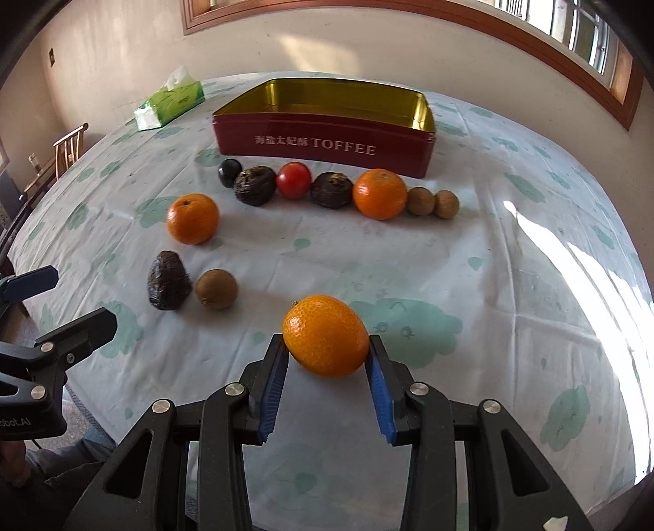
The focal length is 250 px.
The width across the orange at (x=325, y=336) works out to 0.038 m.
In camera coordinates, the orange at (x=325, y=336) has a depth of 0.097 m.
